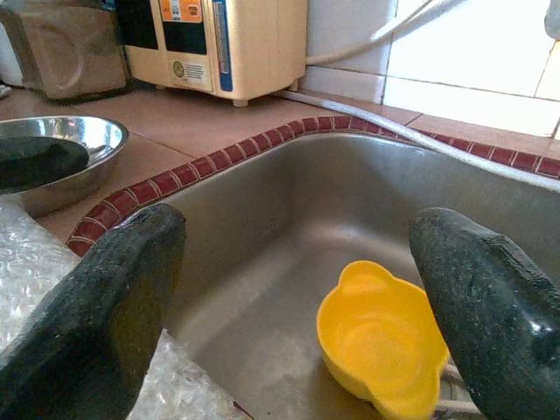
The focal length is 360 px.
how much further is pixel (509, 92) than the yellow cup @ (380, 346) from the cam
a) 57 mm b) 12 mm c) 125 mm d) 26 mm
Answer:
a) 57 mm
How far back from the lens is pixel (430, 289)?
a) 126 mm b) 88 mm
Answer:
b) 88 mm
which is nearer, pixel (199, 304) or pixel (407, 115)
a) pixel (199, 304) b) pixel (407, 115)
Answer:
a) pixel (199, 304)
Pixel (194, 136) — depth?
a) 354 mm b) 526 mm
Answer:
a) 354 mm
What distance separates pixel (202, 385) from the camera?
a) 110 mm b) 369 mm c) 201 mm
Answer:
a) 110 mm
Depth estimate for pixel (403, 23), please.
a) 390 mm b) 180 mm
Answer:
a) 390 mm
